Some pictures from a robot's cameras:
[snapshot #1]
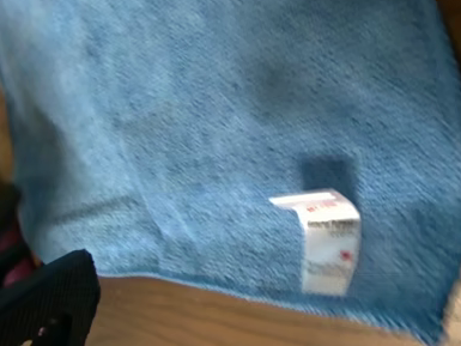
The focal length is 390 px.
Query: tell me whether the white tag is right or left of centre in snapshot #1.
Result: right
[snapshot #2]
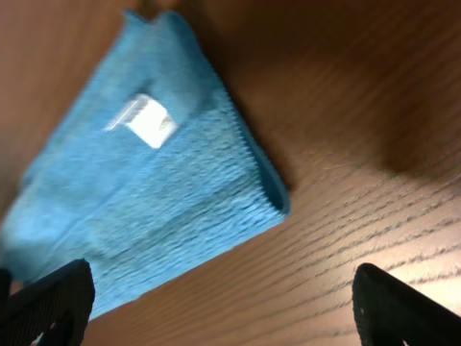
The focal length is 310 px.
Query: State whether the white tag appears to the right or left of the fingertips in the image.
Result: left
